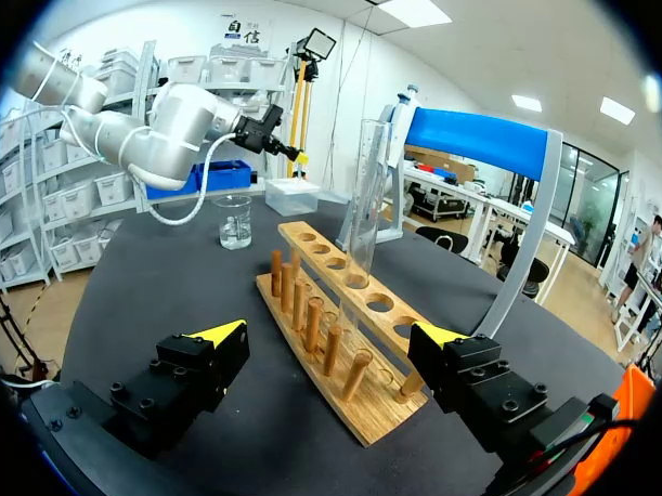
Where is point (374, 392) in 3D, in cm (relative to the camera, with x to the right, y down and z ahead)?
(3.7, 12.3, 16.3)

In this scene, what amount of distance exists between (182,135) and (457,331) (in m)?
0.45

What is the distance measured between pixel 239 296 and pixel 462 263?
410mm

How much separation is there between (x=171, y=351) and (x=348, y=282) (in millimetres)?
141

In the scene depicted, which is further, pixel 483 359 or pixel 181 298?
pixel 181 298

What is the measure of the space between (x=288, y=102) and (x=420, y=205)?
2.40 m

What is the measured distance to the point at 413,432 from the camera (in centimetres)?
13.6

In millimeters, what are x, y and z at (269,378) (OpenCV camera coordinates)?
(-57, 120, 181)

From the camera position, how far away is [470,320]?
0.27 m

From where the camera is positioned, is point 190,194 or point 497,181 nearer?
point 190,194

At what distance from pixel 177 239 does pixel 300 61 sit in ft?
5.84

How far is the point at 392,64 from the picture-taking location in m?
2.39

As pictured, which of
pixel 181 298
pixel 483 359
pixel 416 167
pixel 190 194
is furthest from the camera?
pixel 416 167

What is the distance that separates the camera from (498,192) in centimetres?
446.3

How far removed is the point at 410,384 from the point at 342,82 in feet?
9.60

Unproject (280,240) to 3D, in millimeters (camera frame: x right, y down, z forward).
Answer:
(-97, -13, 427)

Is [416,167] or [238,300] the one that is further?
[416,167]

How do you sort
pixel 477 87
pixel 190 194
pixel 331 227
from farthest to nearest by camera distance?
1. pixel 477 87
2. pixel 190 194
3. pixel 331 227

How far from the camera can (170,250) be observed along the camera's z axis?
34.9 cm

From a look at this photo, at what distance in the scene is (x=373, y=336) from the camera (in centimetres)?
24.2

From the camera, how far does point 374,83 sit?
241.6 centimetres

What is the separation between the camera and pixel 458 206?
3313mm

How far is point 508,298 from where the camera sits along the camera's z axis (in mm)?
193
